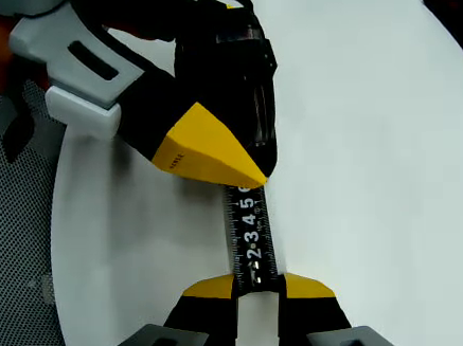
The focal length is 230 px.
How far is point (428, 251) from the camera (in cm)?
12.5
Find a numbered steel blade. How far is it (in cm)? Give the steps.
Pixel: (250, 240)
Edge pixels: (229, 242), (270, 235)
Size in pixels = √((270 - 229)² + (242 - 235)²) = 42 px
True size ≈ 2.2 cm
Depth = focal length · true size / size in pixels = 230 · 2.2 / 42 = 12.0 cm
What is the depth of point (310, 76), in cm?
18.2
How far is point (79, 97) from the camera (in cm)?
6.2
